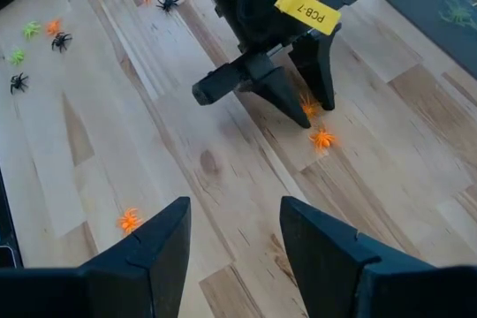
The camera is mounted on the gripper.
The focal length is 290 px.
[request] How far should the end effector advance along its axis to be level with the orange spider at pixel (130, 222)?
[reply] 6.9 in
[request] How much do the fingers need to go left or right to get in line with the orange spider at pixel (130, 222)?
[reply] left: 4.0 in
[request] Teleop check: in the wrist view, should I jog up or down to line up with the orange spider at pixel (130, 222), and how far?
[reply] down: 4.7 in
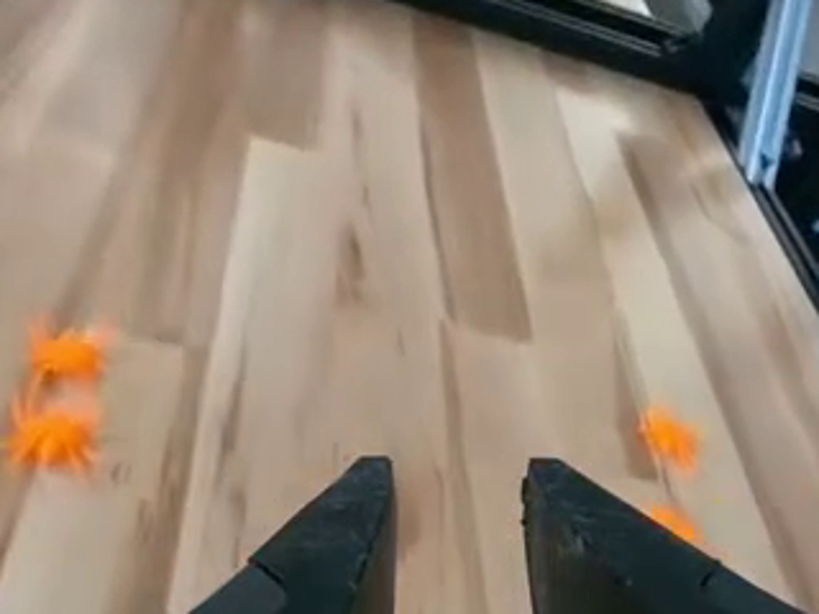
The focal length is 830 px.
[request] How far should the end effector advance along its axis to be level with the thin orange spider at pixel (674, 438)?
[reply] 8.5 in
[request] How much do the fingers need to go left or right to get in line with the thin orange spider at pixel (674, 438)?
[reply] right: 4.2 in
